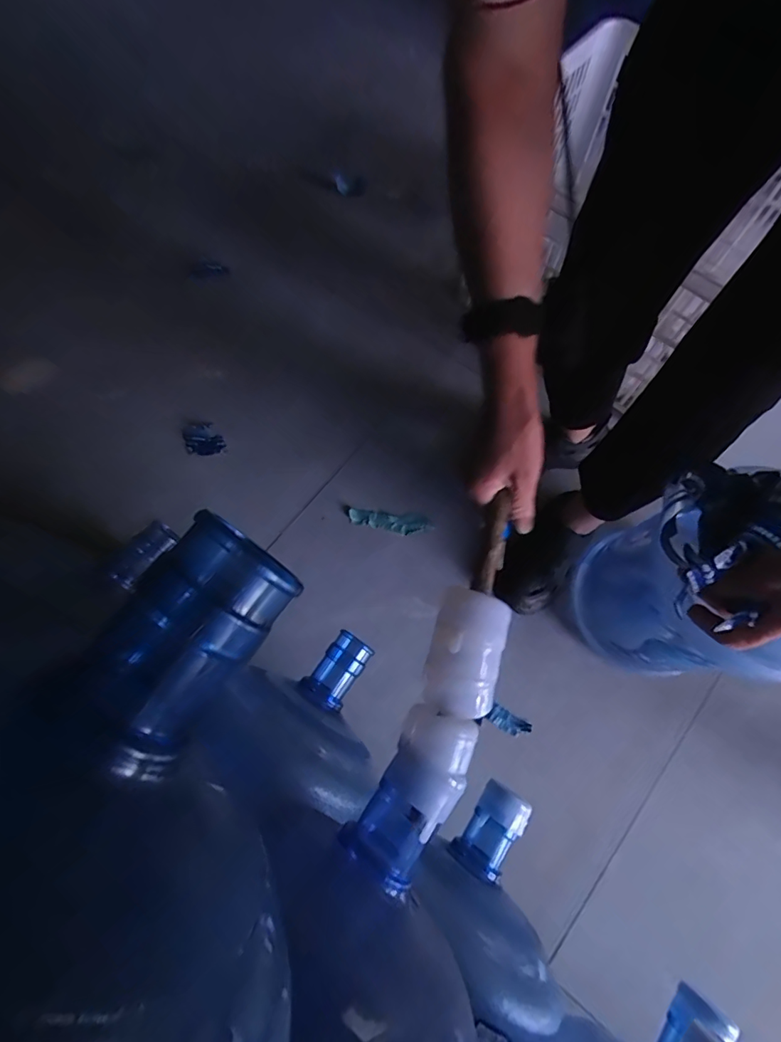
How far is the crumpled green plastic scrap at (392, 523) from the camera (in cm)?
93.5
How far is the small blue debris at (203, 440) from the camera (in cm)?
98.3
